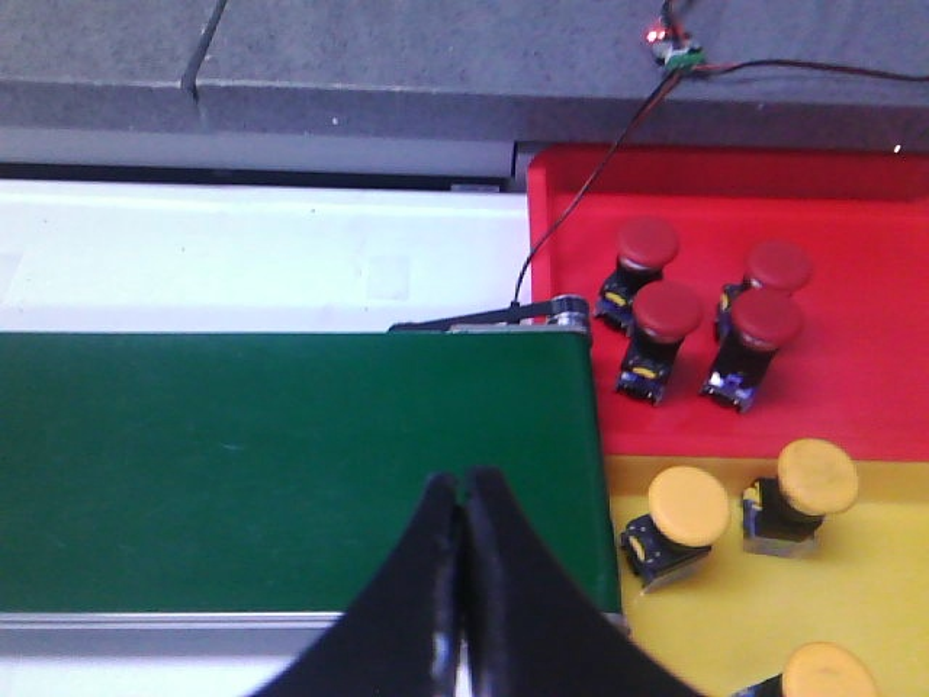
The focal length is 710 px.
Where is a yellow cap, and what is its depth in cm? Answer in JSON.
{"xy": [688, 504], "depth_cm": 32.8}
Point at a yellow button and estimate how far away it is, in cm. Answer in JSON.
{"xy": [820, 668], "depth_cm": 29.1}
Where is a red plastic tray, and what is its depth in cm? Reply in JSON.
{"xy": [849, 384], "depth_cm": 45.8}
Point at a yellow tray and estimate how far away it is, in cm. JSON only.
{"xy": [723, 628], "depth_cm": 37.0}
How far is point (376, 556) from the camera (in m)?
0.323
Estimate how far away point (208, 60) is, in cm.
49.4
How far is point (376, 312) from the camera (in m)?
0.493
